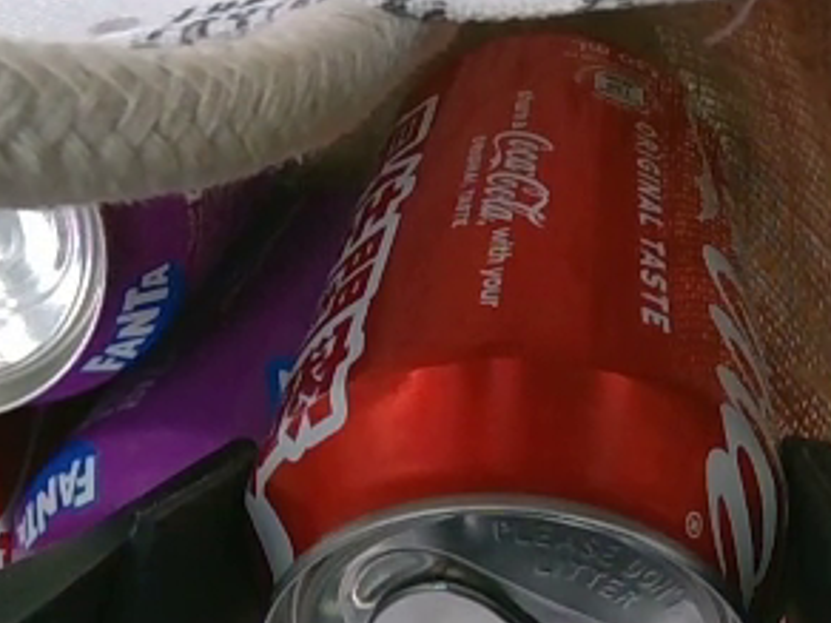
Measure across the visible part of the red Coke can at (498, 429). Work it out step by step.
True span ≈ 5.5 cm
Endpoints: (277, 429), (772, 429)
Span in the image = 772 - 277 = 495 px
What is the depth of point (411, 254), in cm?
13.4
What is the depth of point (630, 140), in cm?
15.9
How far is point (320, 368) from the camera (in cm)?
12.3
